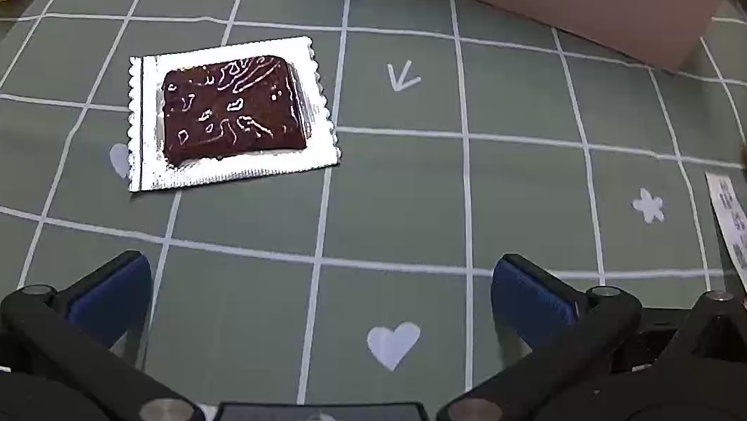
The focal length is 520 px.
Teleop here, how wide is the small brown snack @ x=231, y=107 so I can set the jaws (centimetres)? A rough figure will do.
5
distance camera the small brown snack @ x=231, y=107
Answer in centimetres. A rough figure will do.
18
